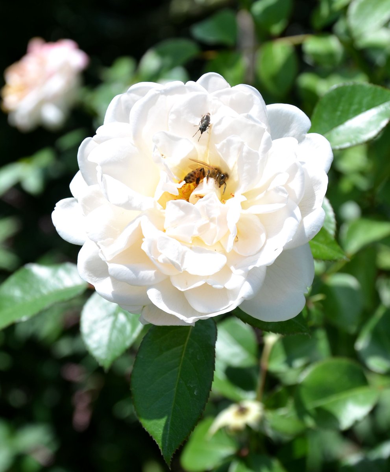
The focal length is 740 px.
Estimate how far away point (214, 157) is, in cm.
20.2
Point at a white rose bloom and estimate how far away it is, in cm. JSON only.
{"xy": [205, 220], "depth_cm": 18.9}
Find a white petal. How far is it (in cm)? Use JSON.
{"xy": [177, 302], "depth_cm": 18.2}
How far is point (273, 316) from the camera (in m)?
0.18
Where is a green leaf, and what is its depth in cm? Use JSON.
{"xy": [174, 381], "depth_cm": 19.6}
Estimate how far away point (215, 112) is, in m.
0.19
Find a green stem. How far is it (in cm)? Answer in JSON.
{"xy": [265, 362], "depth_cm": 27.2}
